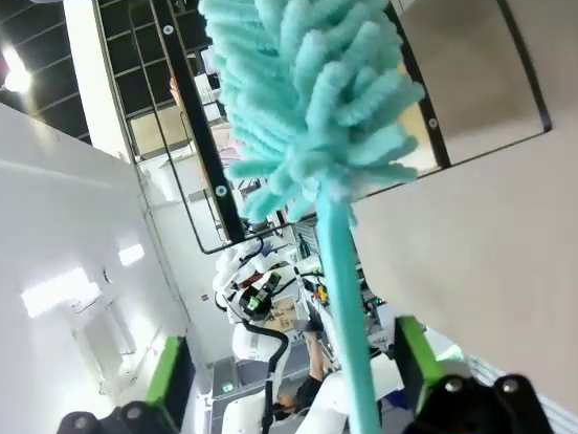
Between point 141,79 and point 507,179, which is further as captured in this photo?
point 141,79

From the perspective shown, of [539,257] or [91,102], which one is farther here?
[91,102]

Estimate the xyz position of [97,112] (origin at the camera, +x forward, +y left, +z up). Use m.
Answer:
(4.924, 2.754, 1.524)

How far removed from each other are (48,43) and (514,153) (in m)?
5.902

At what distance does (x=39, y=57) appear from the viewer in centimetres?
434.4

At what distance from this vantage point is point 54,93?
462.3 cm

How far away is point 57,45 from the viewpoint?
14.377 feet

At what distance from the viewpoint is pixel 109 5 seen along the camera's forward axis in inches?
180.11

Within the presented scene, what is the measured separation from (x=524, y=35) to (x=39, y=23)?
19.685ft

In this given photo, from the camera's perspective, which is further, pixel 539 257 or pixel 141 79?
pixel 141 79

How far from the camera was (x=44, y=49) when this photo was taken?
4334 millimetres

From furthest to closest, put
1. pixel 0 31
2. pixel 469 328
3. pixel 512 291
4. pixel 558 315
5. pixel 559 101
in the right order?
pixel 0 31, pixel 469 328, pixel 512 291, pixel 558 315, pixel 559 101

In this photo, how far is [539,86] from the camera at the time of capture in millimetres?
357

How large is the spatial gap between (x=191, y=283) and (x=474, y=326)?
5.389 metres

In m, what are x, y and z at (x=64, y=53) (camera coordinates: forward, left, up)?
(4.456, 3.184, 2.353)

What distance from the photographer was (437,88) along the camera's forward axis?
1.974 ft

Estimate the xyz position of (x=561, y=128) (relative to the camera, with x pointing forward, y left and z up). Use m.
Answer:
(0.346, -0.309, 0.101)

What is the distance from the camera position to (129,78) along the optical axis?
502.5 centimetres

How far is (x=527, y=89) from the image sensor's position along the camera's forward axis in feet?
1.252

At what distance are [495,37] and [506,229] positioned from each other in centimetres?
29.6

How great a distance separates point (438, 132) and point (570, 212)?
21.8 cm

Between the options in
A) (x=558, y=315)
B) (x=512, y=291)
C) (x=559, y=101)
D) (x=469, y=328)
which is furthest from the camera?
(x=469, y=328)

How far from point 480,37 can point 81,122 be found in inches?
222.76
